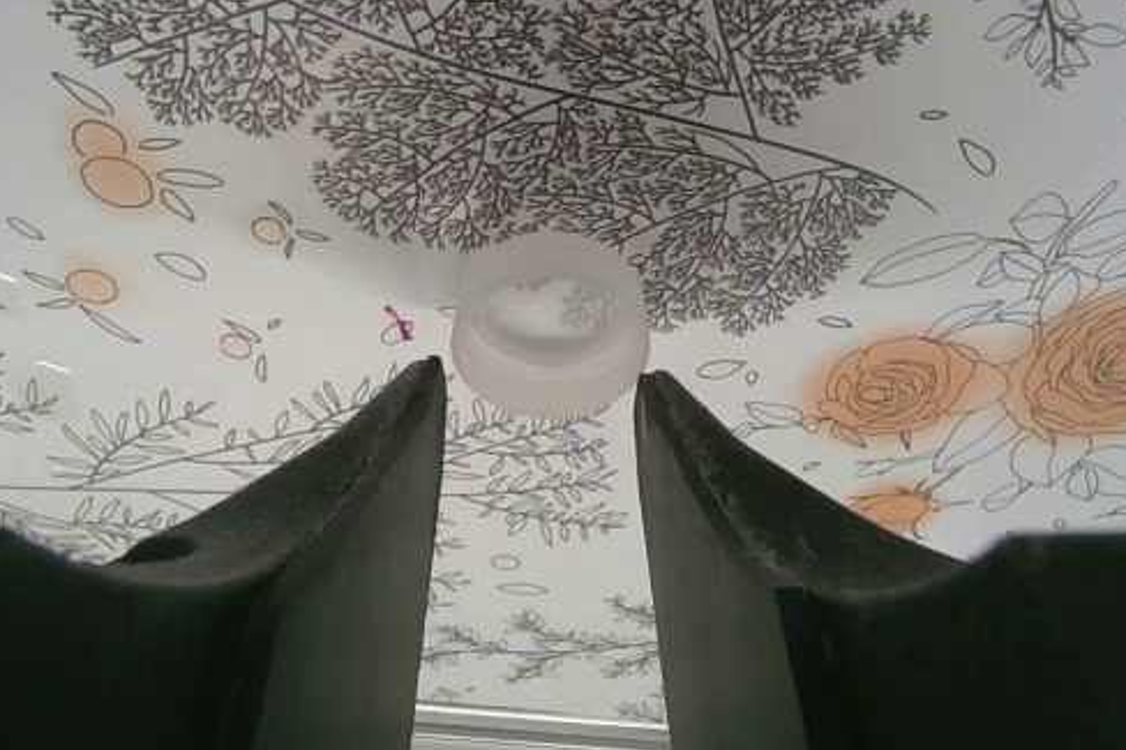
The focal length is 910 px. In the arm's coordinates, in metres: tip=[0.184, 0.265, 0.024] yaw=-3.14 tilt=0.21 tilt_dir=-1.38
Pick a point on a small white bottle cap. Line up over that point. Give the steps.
Small white bottle cap: pixel (552, 342)
Going straight down, the gripper lands at: (538, 385)
Offset right in the image ≈ 0.003 m
Offset up in the image ≈ 0.007 m
Image right, in the arm's axes = (cos(yaw), sin(yaw)) = (cos(-3.14), sin(-3.14)) = (-1.000, -0.002)
Image up, in the arm's axes = (-sin(yaw), cos(yaw)) = (0.002, -1.000)
Move = offset right × image right + offset up × image up = 0.003 × (-1.000, -0.002) + 0.007 × (0.002, -1.000) = (-0.003, -0.007) m
New position = tip + move = (0.184, 0.265) + (-0.003, -0.007) = (0.181, 0.258) m
Distance to move = √((-0.003)² + (-0.007)²) = 0.008 m
Lined up to begin with (within 0.02 m)? 0.008 < 0.02, so yes
